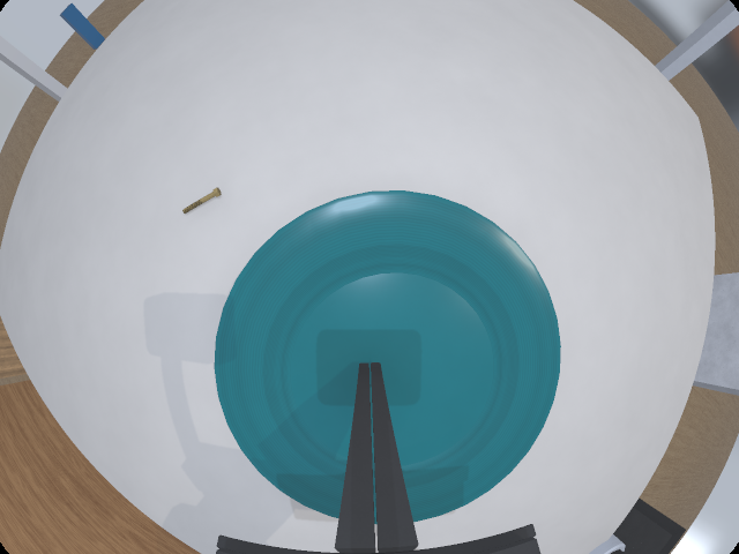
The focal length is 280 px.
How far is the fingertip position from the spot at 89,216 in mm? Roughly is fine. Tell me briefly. 298 millimeters.
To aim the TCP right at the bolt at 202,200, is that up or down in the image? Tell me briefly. The gripper should go up.
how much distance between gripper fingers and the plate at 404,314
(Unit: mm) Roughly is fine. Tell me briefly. 38 millimeters away.
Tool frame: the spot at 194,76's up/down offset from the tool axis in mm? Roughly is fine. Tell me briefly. 206 millimeters up relative to the gripper axis.
